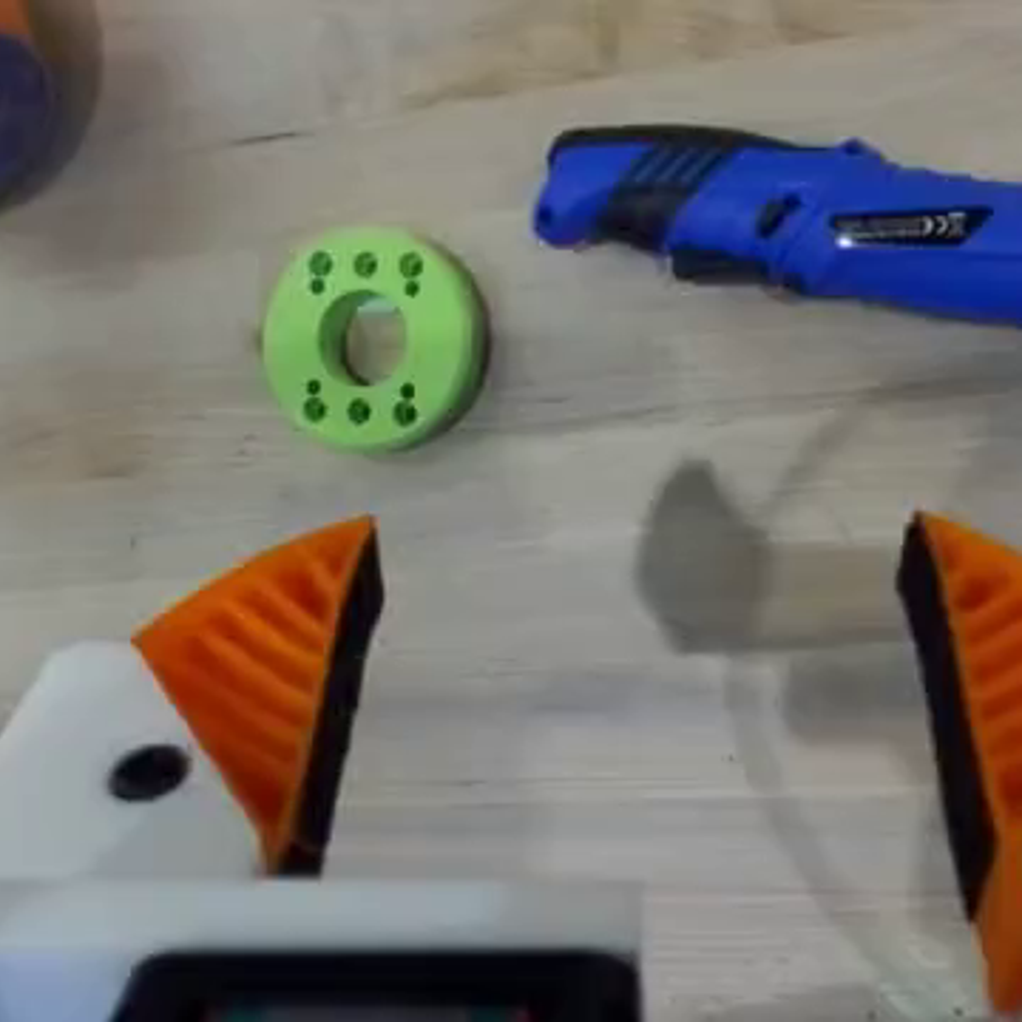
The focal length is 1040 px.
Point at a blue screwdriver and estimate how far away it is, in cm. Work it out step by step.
Position in the image: (819, 222)
Opposite edges: (858, 298), (878, 155)
Span in the image = √((878 - 858)² + (298 - 155)²) = 144 px
True span ≈ 4.8 cm
Depth = focal length · true span / span in the image = 1040 · 4.8 / 144 = 34.7 cm
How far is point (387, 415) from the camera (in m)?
0.402
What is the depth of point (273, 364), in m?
0.413
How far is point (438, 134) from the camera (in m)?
0.418
